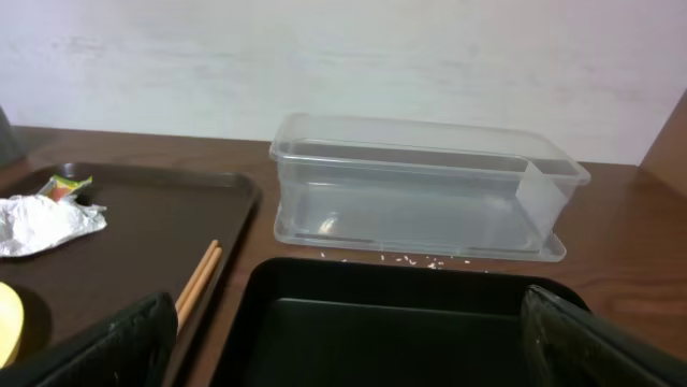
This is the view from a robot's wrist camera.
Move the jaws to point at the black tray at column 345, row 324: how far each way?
Right: 0.3 centimeters, down: 15.1 centimeters
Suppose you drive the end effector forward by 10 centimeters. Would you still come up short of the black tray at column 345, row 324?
Yes
